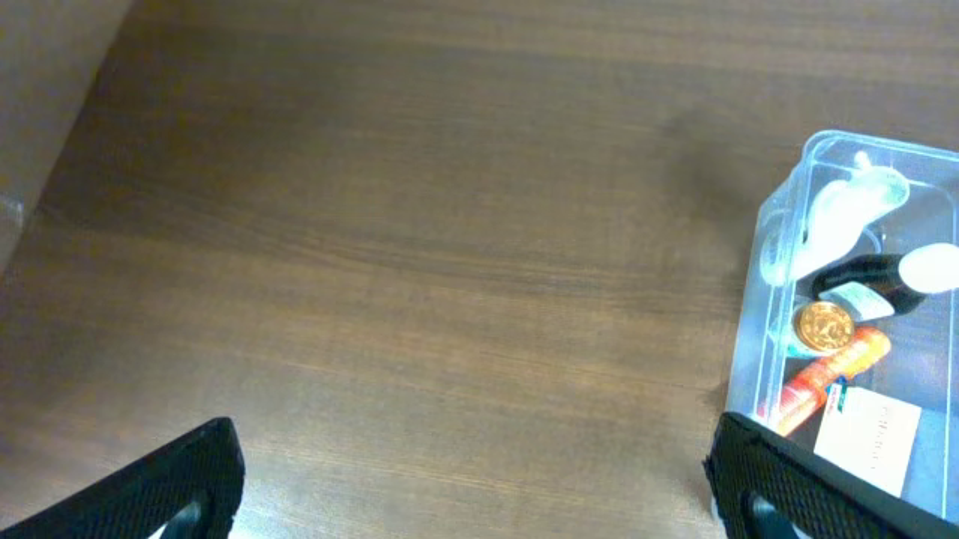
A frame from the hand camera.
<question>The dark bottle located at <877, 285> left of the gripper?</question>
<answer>no</answer>
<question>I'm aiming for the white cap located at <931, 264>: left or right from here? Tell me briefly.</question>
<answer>right</answer>
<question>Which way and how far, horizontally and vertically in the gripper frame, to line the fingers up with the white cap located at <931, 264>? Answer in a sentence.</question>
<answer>Go 12.1 in right and 2.7 in down.</answer>
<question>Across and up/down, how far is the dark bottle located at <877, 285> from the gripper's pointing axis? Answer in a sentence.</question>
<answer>Move 11.6 in right and 3.7 in down.</answer>
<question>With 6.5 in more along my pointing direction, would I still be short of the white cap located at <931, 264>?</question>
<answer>yes</answer>
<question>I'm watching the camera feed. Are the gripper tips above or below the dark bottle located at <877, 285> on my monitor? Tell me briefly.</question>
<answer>The gripper tips appear below the dark bottle located at <877, 285> in the image.</answer>
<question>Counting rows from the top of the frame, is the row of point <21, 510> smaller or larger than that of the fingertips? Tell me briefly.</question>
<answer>The row number is larger for point <21, 510>.</answer>
